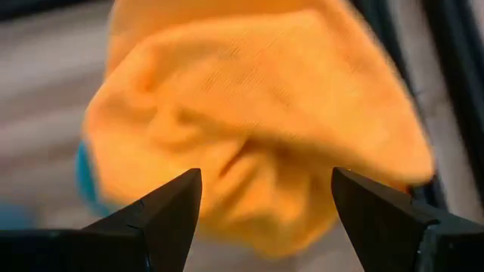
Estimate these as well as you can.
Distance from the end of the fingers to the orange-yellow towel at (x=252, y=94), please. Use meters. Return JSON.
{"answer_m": 0.074}
